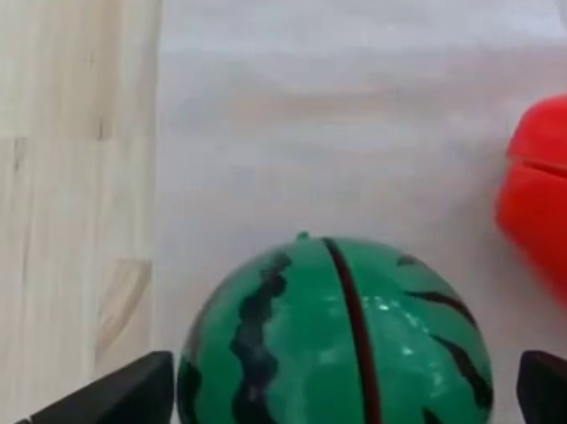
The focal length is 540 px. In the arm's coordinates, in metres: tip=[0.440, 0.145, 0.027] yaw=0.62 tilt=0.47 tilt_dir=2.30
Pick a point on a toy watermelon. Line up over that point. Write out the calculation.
Toy watermelon: pixel (337, 390)
Going straight down, the gripper lands at: (356, 372)
Gap right in the picture ≈ -0.004 m
Gap up in the picture ≈ -0.001 m
Picture right, in the arm's axes = (cos(yaw), sin(yaw)) = (cos(0.62), sin(0.62)) = (0.814, 0.581)
Picture up, in the arm's axes = (-sin(yaw), cos(yaw)) = (-0.581, 0.814)
Move = gap right * picture right + gap up * picture up = -0.004 * (0.814, 0.581) + (-0.001) * (-0.581, 0.814) = (-0.003, -0.003) m
New position = tip + move = (0.440, 0.145) + (-0.003, -0.003) = (0.437, 0.142) m
Distance to move = sqrt((-0.003)^2 + (-0.003)^2) = 0.004 m
Lined up before the move (within 0.02 m)? 0.004 < 0.02, so yes
